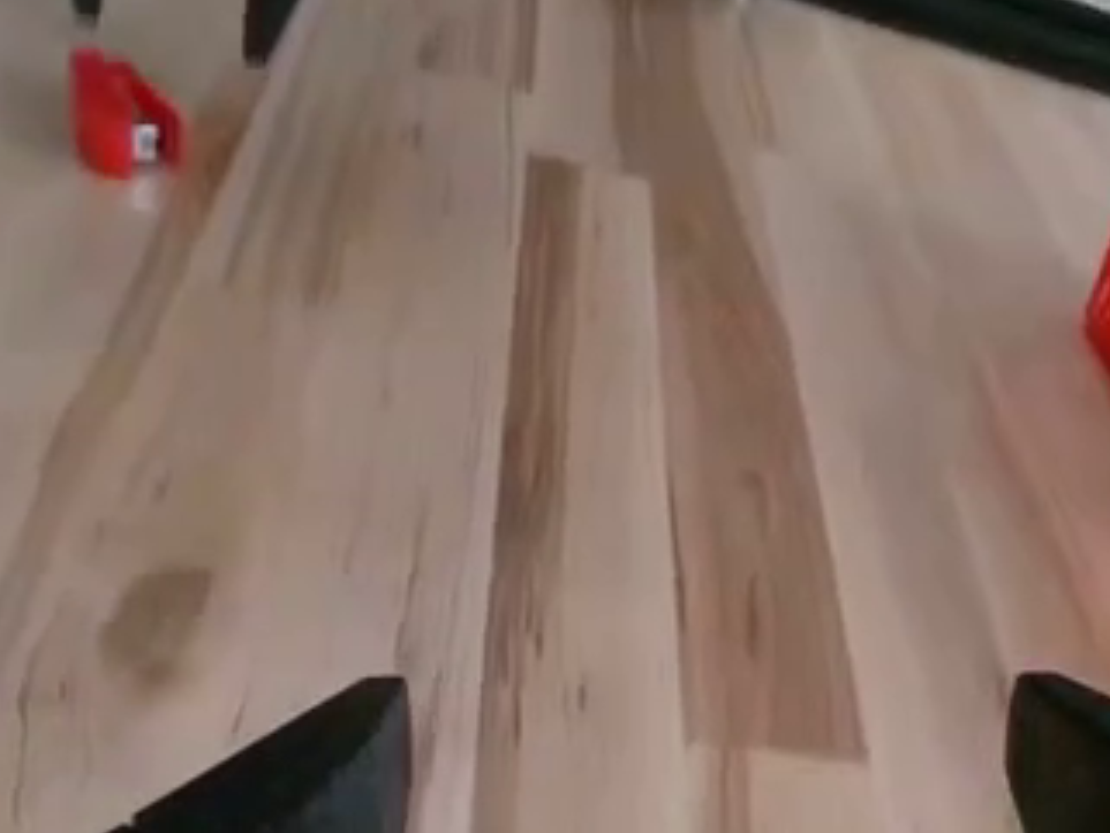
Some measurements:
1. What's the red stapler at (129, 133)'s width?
2.6 cm.
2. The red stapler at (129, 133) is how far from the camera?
30.6 cm.
